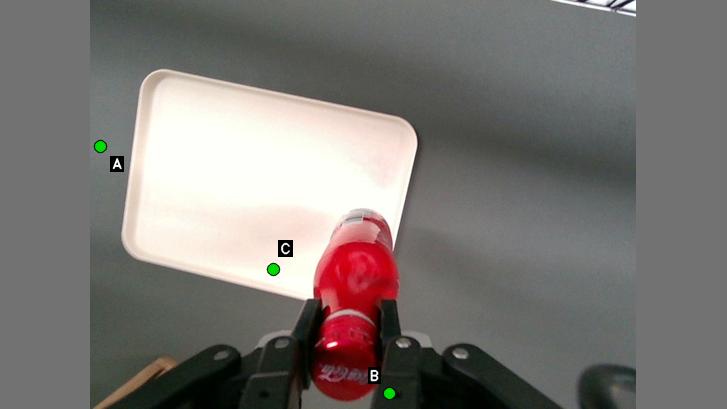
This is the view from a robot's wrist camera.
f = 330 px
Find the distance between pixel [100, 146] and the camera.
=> Its depth is about 45.7 cm.
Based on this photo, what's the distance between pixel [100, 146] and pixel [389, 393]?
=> Roughly 55.2 cm in a straight line.
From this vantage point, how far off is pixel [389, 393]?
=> 7.7 cm.
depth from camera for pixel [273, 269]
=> About 46.0 cm.
